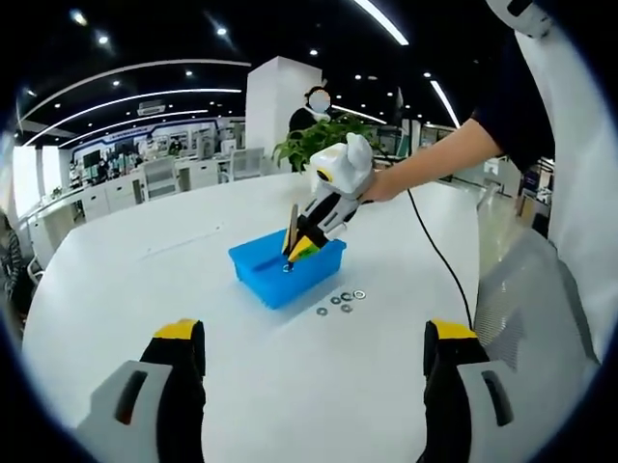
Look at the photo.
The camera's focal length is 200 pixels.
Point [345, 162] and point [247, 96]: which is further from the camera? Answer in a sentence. Point [247, 96] sits farther back.
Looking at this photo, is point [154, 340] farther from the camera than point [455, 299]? No.
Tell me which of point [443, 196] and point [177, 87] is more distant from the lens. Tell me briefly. point [177, 87]
